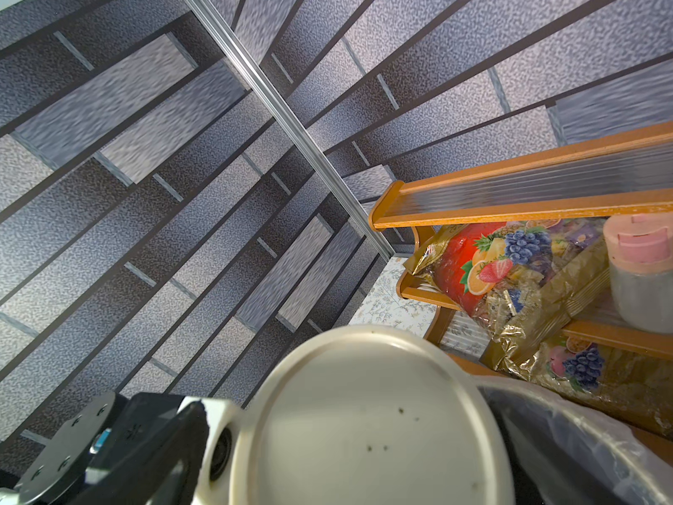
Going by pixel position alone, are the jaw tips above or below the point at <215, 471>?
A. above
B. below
A.
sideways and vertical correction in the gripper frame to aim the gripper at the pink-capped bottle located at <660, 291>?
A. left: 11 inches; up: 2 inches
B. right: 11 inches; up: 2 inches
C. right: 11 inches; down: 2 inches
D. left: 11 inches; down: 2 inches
C.
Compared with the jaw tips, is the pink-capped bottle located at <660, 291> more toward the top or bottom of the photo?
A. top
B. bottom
A.
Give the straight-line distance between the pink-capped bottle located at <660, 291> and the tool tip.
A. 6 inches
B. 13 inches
B.
